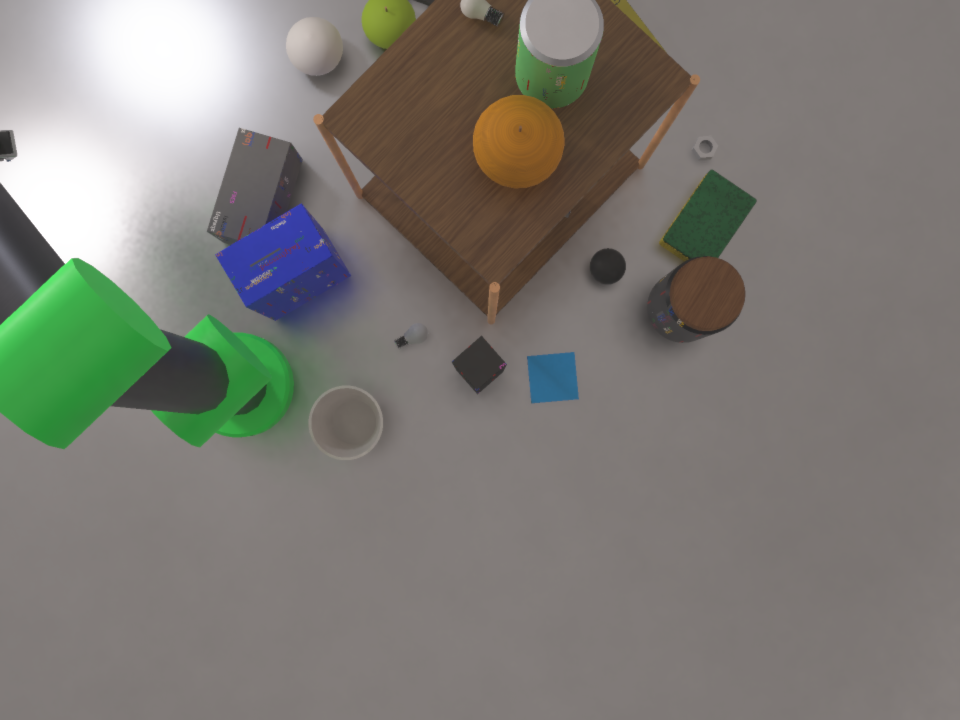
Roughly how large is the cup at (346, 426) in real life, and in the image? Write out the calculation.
Real size ≈ 8.3 cm
Opposite edges: (346, 386), (346, 459)
Size in pixels = 459 - 386 = 73 px
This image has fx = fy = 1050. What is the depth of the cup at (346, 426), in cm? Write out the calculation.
Depth = focal length × real size / size in pixels = 1050 × 8.3 / 73 = 119.4 cm
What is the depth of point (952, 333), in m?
1.257
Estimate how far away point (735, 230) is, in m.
1.230
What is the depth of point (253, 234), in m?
1.105
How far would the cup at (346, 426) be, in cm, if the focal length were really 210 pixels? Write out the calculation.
Depth = focal length × real size / size in pixels = 210 × 8.3 / 73 = 23.9 cm
